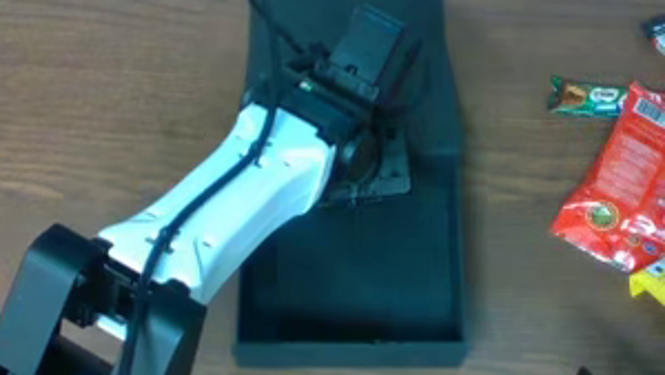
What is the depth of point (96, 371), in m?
0.525
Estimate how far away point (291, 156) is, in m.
0.604
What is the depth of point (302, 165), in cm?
60.7
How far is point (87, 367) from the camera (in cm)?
52.5
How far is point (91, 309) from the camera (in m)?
0.533
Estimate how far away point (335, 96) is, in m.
0.657
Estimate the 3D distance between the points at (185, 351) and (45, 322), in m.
0.070
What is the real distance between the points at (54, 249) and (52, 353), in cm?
6.2
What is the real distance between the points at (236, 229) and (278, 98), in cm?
12.1
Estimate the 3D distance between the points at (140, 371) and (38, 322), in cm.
5.8
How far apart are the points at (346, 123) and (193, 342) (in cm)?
20.0
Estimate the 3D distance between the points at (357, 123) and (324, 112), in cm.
2.6
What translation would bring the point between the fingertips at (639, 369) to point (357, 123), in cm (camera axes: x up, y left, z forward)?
17.3, 21.9, -12.8
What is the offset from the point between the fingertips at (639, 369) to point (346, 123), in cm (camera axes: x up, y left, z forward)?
17.1, 22.7, -14.4
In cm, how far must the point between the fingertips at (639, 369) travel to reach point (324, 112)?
33.2
